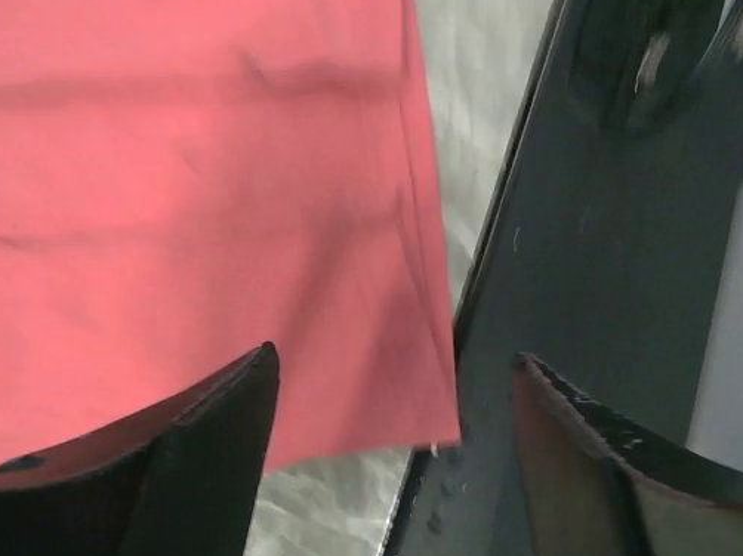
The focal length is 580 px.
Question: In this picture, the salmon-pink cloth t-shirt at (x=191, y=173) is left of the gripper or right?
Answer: left

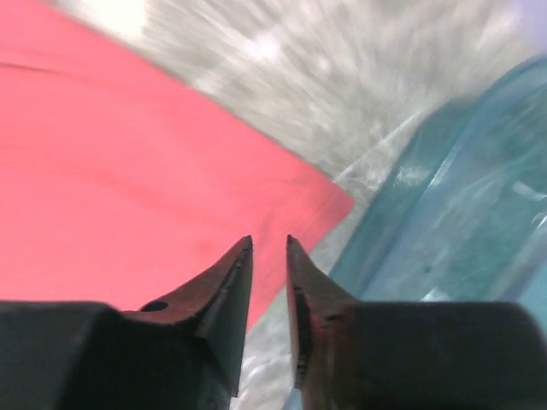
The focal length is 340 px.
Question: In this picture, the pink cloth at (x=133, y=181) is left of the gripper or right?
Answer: left

